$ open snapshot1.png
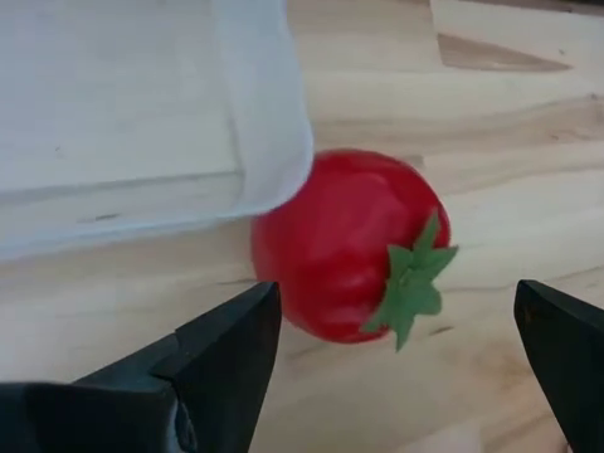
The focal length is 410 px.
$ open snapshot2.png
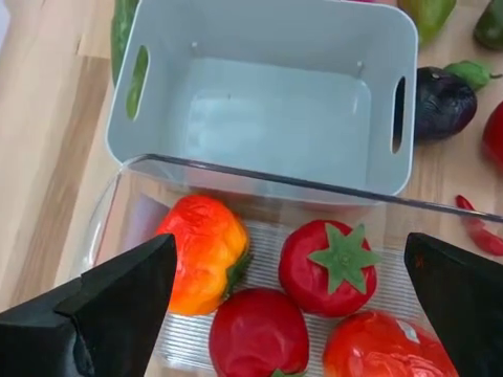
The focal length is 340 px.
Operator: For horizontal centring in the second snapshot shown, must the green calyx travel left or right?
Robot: left
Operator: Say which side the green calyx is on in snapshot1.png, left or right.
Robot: right
